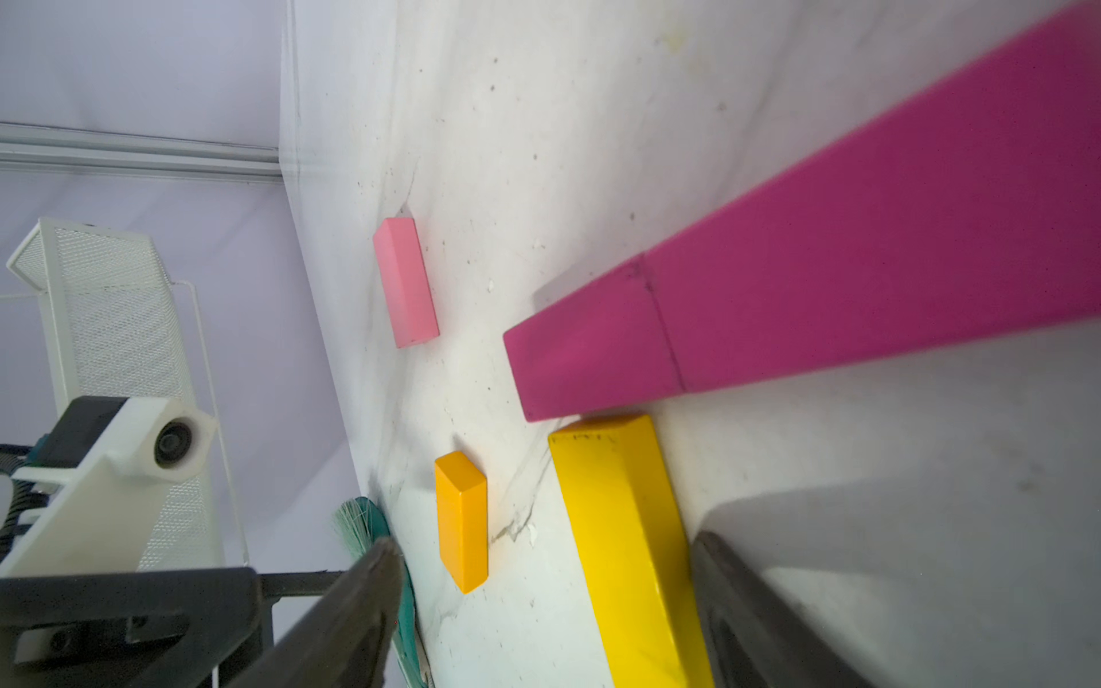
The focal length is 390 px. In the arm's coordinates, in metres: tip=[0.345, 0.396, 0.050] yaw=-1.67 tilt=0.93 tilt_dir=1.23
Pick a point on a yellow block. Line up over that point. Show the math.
Yellow block: at (625, 536)
Going straight down, the gripper lands at: (599, 522)
Error right in the image: about 0.009 m
Error up in the image: about 0.002 m
Image right, in the arm's axes = (cos(yaw), sin(yaw)) = (cos(-1.67), sin(-1.67)) = (-0.099, -0.995)
Image up, in the arm's axes = (-sin(yaw), cos(yaw)) = (0.995, -0.099)
Move = error right * image right + error up * image up = 0.009 * (-0.099, -0.995) + 0.002 * (0.995, -0.099) = (0.001, -0.009) m
Goal = tip + move = (0.345, 0.396) + (0.001, -0.009) = (0.346, 0.387) m
Length of the move = sqrt(0.001^2 + (-0.009)^2) = 0.009 m
Lined up already (within 0.02 m)? 0.009 < 0.02, so yes
